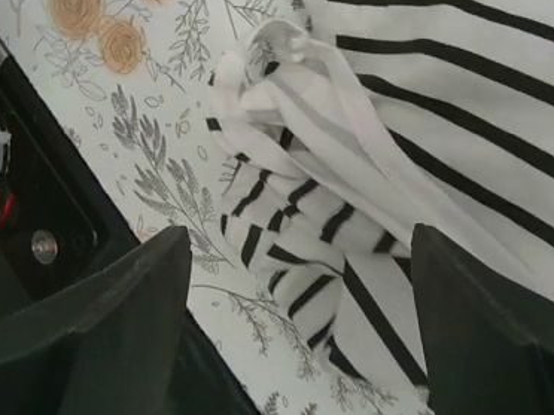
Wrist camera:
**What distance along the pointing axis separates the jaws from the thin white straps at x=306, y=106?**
About 7.0 cm, forward only.

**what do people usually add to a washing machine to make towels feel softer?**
fabric softener

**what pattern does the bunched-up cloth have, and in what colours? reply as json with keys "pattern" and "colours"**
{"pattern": "stripes", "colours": ["black", "white"]}

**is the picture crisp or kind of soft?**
kind of soft and blurry

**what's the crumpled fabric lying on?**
a pale surface with a botanical print

